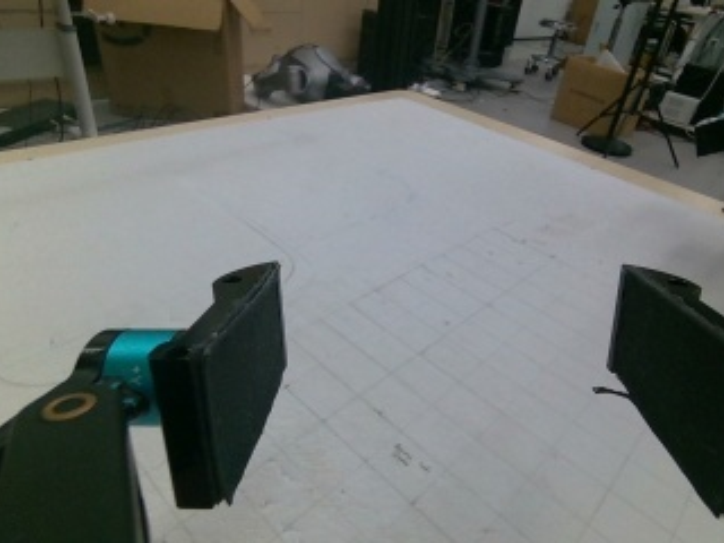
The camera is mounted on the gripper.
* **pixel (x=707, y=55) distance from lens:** 8.9 feet.
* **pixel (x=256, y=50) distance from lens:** 8.5 feet.
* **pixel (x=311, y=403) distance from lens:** 0.6 feet.
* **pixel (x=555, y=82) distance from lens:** 11.9 feet.
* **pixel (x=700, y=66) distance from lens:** 8.9 feet.
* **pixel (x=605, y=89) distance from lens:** 8.4 feet.
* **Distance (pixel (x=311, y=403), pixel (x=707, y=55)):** 11.6 feet.
